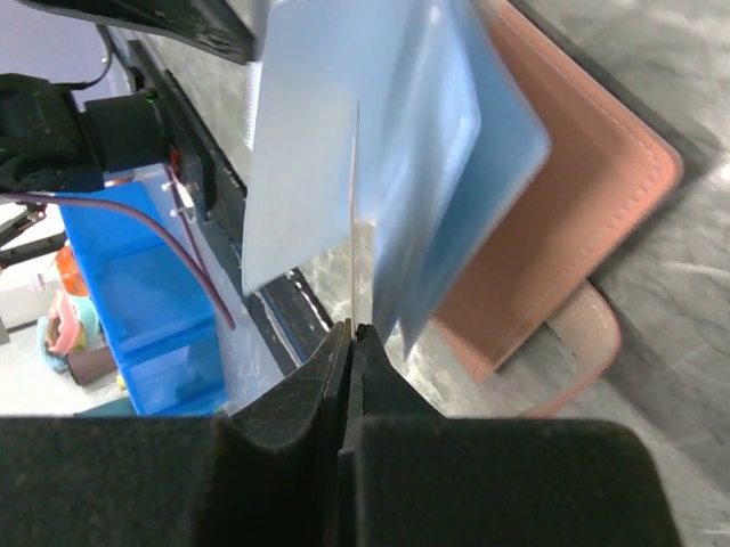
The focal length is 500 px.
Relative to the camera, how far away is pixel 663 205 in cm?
10.7

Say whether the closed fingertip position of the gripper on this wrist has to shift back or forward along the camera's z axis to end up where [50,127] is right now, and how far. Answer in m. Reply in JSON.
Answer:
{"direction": "forward", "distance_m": 0.228}

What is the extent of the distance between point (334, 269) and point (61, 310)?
2925 mm

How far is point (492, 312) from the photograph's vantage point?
155 millimetres

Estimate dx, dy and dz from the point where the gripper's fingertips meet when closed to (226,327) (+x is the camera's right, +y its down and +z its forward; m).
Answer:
(-0.148, 0.041, 0.394)

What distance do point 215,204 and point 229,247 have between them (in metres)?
0.040

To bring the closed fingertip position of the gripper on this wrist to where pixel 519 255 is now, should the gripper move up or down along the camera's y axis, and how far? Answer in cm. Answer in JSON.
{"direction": "up", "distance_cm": 2.3}

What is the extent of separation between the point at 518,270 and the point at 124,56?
49.7 cm

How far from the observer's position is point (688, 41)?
93mm

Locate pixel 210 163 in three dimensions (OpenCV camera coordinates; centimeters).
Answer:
(-12.1, -8.7, 39.0)

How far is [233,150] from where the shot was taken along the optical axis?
1.140 feet

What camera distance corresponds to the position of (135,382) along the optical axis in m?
0.565

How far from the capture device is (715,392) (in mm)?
110

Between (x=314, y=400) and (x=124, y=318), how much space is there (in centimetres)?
53.0

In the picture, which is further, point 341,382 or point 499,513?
point 341,382

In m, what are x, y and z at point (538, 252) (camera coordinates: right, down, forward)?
(0.046, -0.006, 0.131)

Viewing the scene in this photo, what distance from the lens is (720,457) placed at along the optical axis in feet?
0.373

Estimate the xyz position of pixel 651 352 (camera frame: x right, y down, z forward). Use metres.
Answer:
(0.071, 0.020, 0.121)

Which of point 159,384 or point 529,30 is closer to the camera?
point 529,30

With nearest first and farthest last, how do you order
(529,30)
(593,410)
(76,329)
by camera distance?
1. (529,30)
2. (593,410)
3. (76,329)

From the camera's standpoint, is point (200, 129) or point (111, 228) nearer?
point (200, 129)

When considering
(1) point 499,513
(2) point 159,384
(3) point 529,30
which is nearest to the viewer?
(1) point 499,513

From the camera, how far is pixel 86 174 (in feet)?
1.323

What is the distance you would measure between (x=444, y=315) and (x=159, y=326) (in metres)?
0.454

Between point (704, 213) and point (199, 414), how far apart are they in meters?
0.693

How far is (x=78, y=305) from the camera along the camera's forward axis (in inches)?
105.90

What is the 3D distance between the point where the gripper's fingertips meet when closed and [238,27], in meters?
0.107
